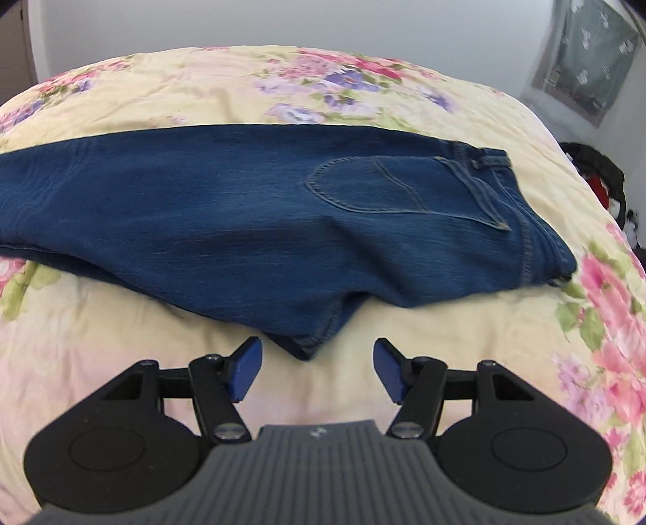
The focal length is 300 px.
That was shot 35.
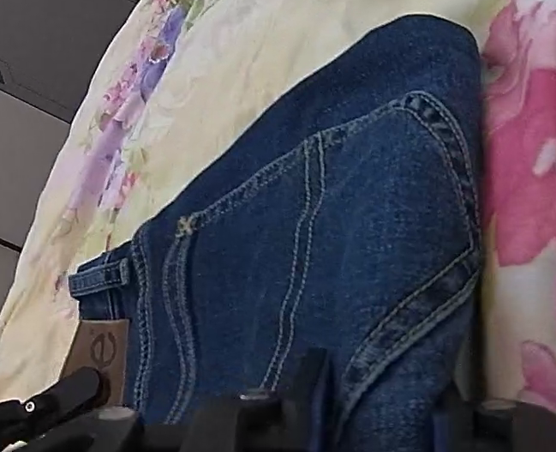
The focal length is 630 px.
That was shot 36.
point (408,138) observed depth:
18.1 cm
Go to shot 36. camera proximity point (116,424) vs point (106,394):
point (116,424)
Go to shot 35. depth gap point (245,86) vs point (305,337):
26.3 cm
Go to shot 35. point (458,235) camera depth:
23.9 cm
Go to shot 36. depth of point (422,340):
13.4 cm
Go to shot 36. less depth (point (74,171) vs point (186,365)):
point (186,365)
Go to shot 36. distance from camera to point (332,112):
20.7 cm
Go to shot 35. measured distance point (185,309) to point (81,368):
9.9 cm
